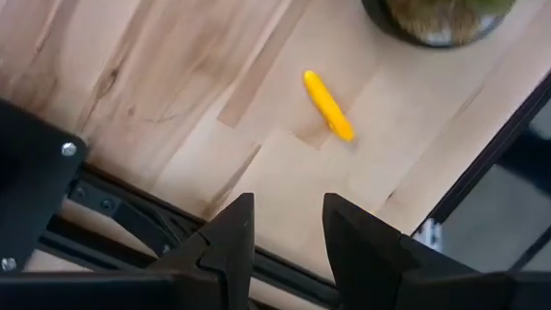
the stick located at <328, 105> z-depth: 251 millimeters.
farther item, the surface at <291, 294> vs the black frame rail located at <128, 215>: The surface at <291, 294>.
point-to-point distance the surface at <291, 294>–the black frame rail located at <128, 215>: 176 millimeters.
measured depth of the surface at <335, 4>: 237 millimeters.
the surface at <442, 25> camera distance: 196 millimeters.
